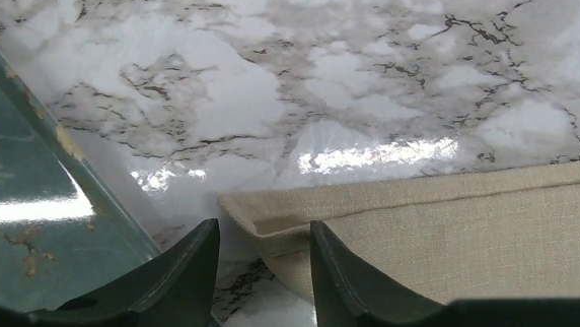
Along the gripper's pointing direction, the coarse-woven beige napkin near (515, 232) lies ahead of the fingertips by 0.013m.
The lateral correction needed for the coarse-woven beige napkin is to the right.
